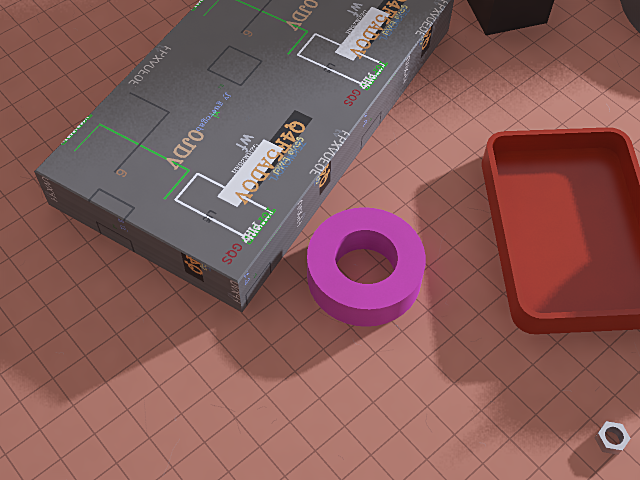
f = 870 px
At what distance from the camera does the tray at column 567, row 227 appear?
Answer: 0.470 m
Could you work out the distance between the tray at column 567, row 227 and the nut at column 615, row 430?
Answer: 0.114 m
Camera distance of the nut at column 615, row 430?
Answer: 0.409 m
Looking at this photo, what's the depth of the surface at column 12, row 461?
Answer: 0.401 m
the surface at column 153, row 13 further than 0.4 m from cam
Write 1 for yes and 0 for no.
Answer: 1
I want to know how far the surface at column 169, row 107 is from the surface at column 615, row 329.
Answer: 0.262 m
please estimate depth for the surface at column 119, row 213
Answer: 0.436 m
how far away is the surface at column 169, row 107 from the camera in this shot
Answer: 0.473 m
